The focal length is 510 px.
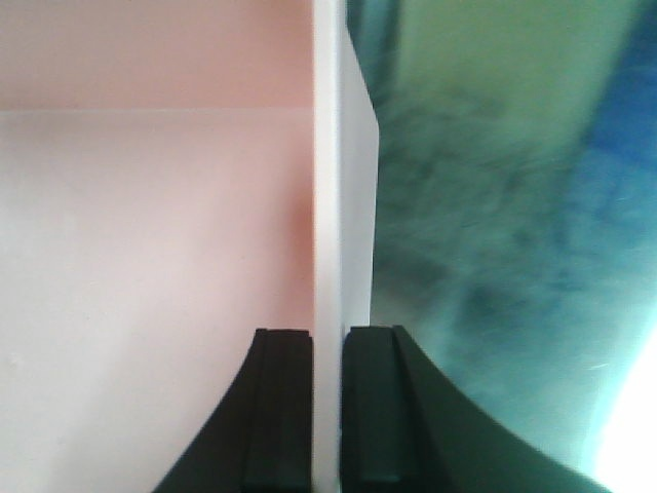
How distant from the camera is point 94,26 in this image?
157 millimetres

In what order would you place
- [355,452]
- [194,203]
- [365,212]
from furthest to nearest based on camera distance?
[365,212] → [194,203] → [355,452]

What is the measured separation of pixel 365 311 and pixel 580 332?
4.61 inches

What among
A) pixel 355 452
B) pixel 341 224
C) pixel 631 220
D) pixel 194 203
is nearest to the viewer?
pixel 355 452

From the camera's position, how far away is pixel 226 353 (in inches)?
7.80

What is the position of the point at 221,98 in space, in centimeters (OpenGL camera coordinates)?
(-4.1, 5.1, -19.9)

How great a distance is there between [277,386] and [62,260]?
0.159 meters

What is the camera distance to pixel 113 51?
0.555 ft

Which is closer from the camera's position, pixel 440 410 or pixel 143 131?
pixel 440 410

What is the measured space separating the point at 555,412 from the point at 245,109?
0.217 m

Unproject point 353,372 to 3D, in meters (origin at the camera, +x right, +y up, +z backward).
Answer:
(0.005, -0.026, -0.093)

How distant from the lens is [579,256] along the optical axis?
29.2 cm

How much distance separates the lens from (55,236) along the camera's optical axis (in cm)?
21.3

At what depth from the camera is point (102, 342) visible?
205 millimetres

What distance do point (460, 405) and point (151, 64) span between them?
0.150 metres

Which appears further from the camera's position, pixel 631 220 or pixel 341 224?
pixel 631 220

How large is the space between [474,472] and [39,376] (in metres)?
0.198

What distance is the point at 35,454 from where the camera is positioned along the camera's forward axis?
8.21 inches

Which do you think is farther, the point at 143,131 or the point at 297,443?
the point at 143,131

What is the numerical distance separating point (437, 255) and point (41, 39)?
0.221m

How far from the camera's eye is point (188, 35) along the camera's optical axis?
0.156 m

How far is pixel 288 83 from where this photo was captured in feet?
0.612

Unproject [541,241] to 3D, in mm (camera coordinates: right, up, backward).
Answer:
(125, -7, -296)
